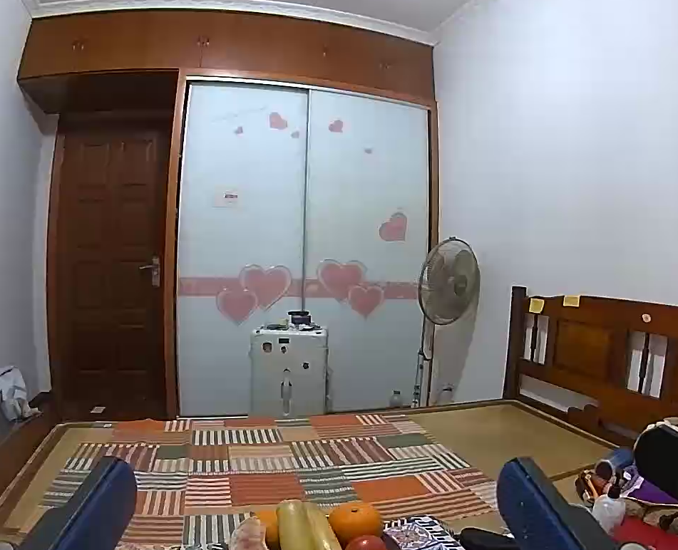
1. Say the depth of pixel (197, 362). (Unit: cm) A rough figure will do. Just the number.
223
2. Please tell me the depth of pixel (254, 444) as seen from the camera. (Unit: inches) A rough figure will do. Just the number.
50
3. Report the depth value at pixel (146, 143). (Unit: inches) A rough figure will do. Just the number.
106
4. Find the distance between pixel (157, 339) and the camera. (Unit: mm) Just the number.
2700
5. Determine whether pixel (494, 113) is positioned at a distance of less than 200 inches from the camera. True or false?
true
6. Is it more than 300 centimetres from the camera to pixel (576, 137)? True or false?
false
